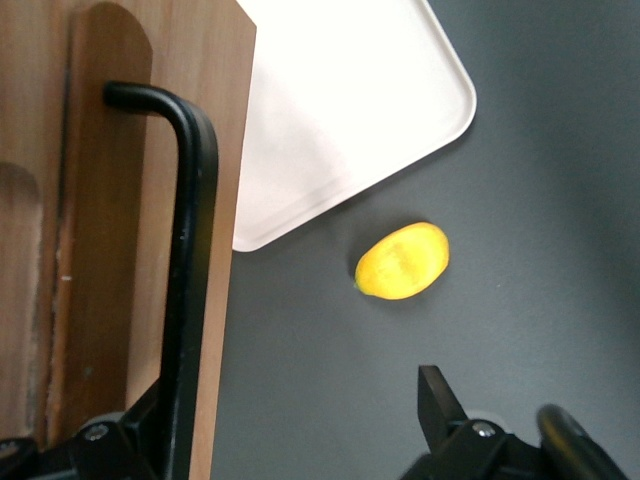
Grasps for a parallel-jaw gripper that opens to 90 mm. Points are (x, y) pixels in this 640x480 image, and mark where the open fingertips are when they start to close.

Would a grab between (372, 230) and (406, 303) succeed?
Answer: Yes

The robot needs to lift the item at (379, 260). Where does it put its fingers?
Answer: [[378, 226], [424, 295]]

